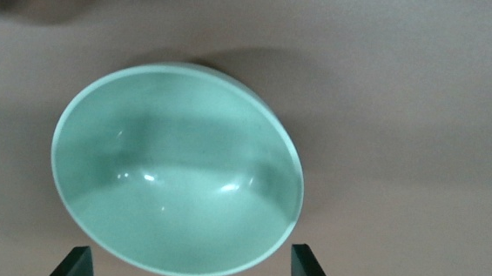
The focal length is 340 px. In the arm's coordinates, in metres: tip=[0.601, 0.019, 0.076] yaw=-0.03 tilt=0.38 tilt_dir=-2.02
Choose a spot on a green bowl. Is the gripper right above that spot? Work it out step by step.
Green bowl: at (177, 171)
Spot straight below the gripper: (216, 164)
Error right in the picture ≈ -0.028 m
Error up in the picture ≈ -0.008 m
Picture right, in the arm's axes = (cos(yaw), sin(yaw)) = (cos(-0.03), sin(-0.03)) = (1.000, -0.030)
Picture up, in the arm's axes = (-sin(yaw), cos(yaw)) = (0.030, 1.000)
Move = error right × picture right + error up × picture up = -0.028 × (1.000, -0.030) + (-0.008) × (0.030, 1.000) = (-0.028, -0.007) m
New position = tip + move = (0.601, 0.019) + (-0.028, -0.007) = (0.573, 0.012) m
Length of the move = √((-0.028)² + (-0.007)²) = 0.029 m
Lined up (within 0.02 m)? 0.029 ≥ 0.02, so no
